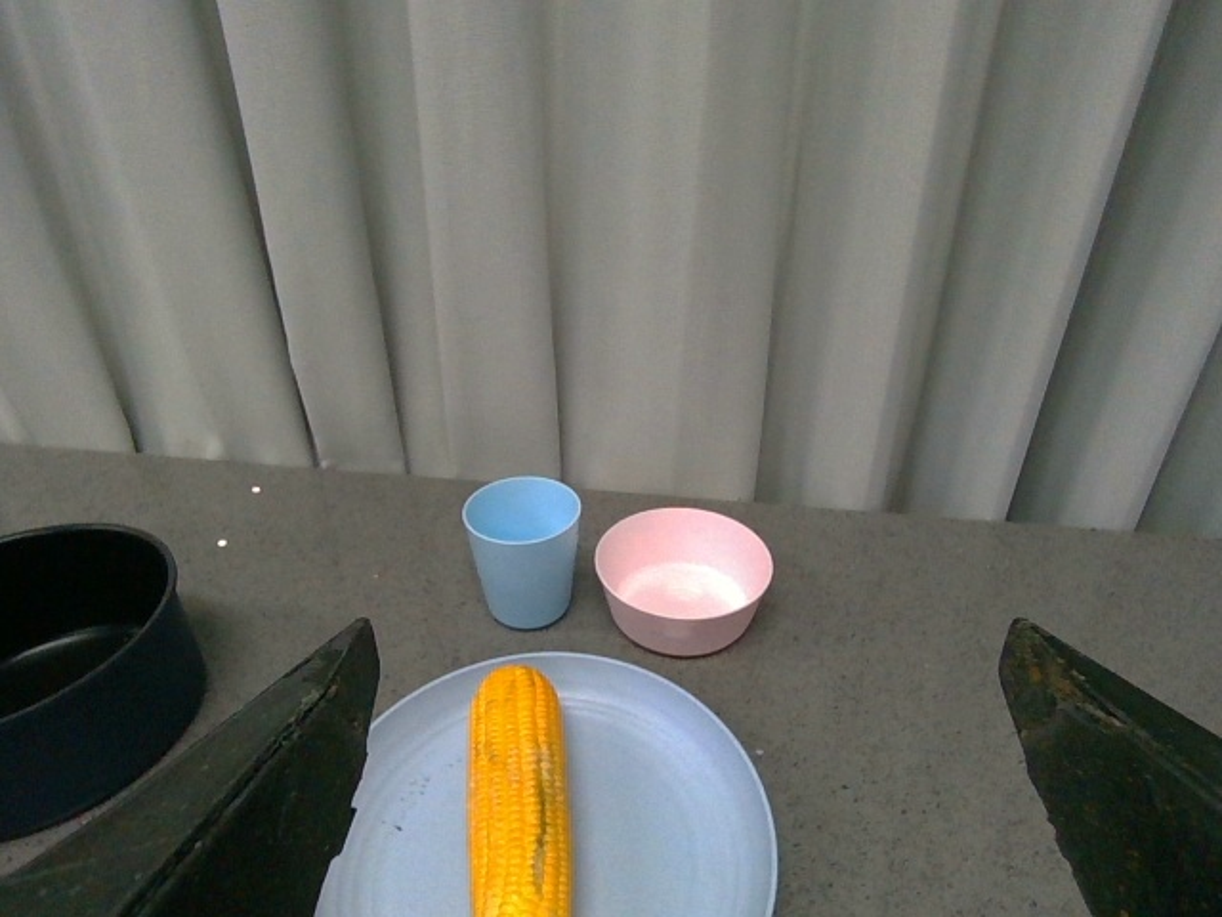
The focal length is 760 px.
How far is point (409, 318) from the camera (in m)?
0.627
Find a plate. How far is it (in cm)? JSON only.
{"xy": [673, 816], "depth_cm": 38.8}
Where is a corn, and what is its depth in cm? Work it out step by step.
Location: (520, 845)
Edge pixels: (468, 790), (566, 790)
Size in pixels = 566 − 468 = 98 px
Actual size ≈ 4.6 cm
Depth = focal length × actual size / size in pixels = 760 × 4.6 / 98 = 35.7 cm
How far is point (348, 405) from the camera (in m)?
0.658
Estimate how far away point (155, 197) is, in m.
0.569
